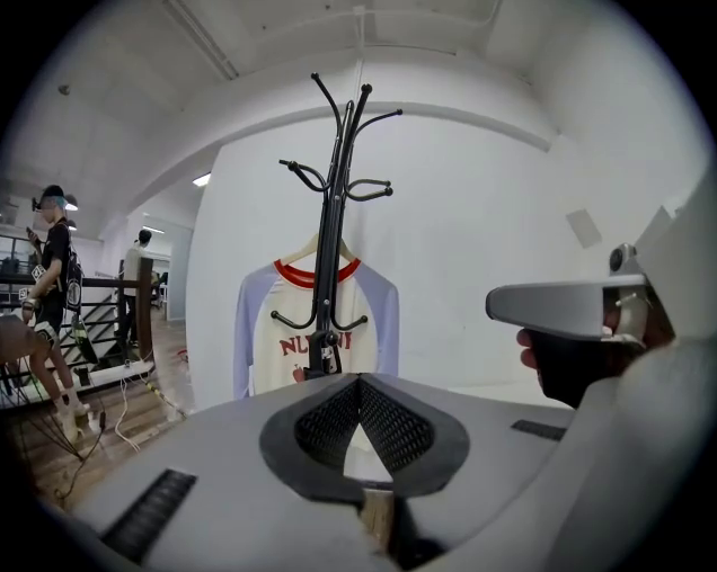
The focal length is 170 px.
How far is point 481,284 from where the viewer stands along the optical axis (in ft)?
2.05

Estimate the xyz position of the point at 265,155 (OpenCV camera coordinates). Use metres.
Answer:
(-0.564, -0.794, 0.808)

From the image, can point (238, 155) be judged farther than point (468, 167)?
Yes

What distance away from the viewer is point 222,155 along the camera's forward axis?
0.87 metres

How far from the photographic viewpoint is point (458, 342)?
2.054ft

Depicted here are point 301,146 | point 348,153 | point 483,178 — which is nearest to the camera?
point 348,153

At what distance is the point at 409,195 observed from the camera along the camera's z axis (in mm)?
678

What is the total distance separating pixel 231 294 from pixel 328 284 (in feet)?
2.45

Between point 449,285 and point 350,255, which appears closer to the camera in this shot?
point 350,255

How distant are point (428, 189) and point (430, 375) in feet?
2.65

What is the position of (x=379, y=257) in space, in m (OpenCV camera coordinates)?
(0.085, -0.117, 0.683)

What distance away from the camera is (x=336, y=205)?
38.4cm

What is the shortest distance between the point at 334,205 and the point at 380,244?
13.24 inches

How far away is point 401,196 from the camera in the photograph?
2.236 feet

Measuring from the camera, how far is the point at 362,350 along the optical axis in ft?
1.59

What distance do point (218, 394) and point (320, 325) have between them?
1.10 meters

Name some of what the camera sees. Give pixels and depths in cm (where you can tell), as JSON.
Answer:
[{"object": "rack", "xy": [334, 202], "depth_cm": 38.3}, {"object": "umbrella", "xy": [322, 352]}]

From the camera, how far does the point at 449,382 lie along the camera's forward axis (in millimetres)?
619
